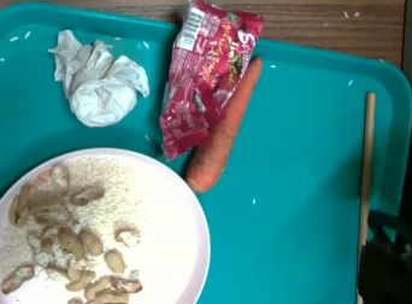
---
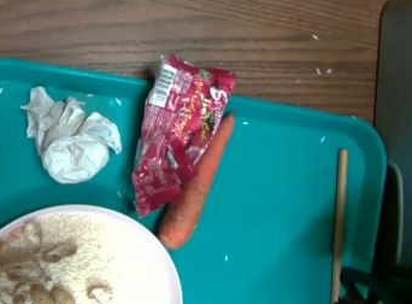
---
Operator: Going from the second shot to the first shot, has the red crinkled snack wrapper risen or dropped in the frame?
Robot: risen
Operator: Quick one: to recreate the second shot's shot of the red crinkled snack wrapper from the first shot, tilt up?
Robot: yes
